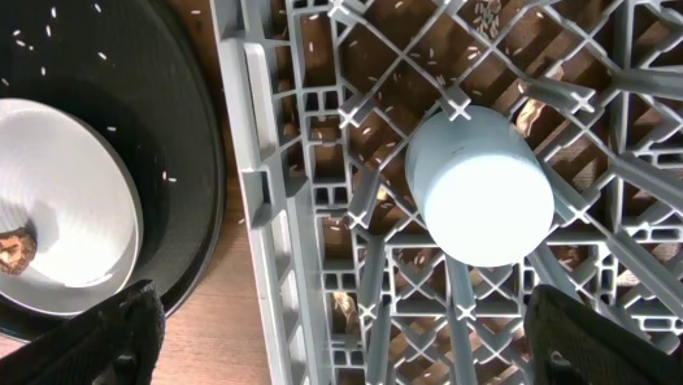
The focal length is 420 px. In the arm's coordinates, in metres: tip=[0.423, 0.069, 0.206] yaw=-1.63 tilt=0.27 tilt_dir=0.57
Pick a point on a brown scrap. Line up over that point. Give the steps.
Brown scrap: at (11, 255)
Spot straight below the gripper: (387, 137)
Offset right in the image ≈ -0.313 m
Offset up in the image ≈ -0.109 m
Image right, in the arm's axes = (cos(yaw), sin(yaw)) = (cos(-1.63), sin(-1.63)) = (-0.059, -0.998)
Image up, in the arm's axes = (-sin(yaw), cos(yaw)) = (0.998, -0.059)
Move = offset right × image right + offset up × image up = -0.313 × (-0.059, -0.998) + (-0.109) × (0.998, -0.059) = (-0.090, 0.319) m
New position = tip + move = (0.423, 0.069) + (-0.090, 0.319) = (0.333, 0.388) m
Length of the move = √((-0.090)² + 0.319²) = 0.331 m
Lined up already (within 0.02 m)? 0.331 ≥ 0.02, so no
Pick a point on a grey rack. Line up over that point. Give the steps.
Grey rack: at (336, 237)
Spot straight below the gripper: (387, 137)
Offset right in the image ≈ -0.035 m
Offset up in the image ≈ -0.078 m
Image right, in the arm's axes = (cos(yaw), sin(yaw)) = (cos(-1.63), sin(-1.63)) = (-0.059, -0.998)
Image up, in the arm's axes = (-sin(yaw), cos(yaw)) = (0.998, -0.059)
Move = offset right × image right + offset up × image up = -0.035 × (-0.059, -0.998) + (-0.078) × (0.998, -0.059) = (-0.076, 0.040) m
New position = tip + move = (0.423, 0.069) + (-0.076, 0.040) = (0.347, 0.109) m
Length of the move = √((-0.076)² + 0.040²) = 0.086 m
Lined up already (within 0.02 m)? 0.086 ≥ 0.02, so no
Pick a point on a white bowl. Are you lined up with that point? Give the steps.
White bowl: at (31, 171)
Spot straight below the gripper: (387, 137)
Offset right in the image ≈ -0.298 m
Offset up in the image ≈ -0.039 m
Image right, in the arm's axes = (cos(yaw), sin(yaw)) = (cos(-1.63), sin(-1.63)) = (-0.059, -0.998)
Image up, in the arm's axes = (-sin(yaw), cos(yaw)) = (0.998, -0.059)
Move = offset right × image right + offset up × image up = -0.298 × (-0.059, -0.998) + (-0.039) × (0.998, -0.059) = (-0.021, 0.300) m
New position = tip + move = (0.423, 0.069) + (-0.021, 0.300) = (0.402, 0.369) m
Length of the move = √((-0.021)² + 0.300²) = 0.301 m
Lined up (within 0.02 m)? 0.301 ≥ 0.02, so no
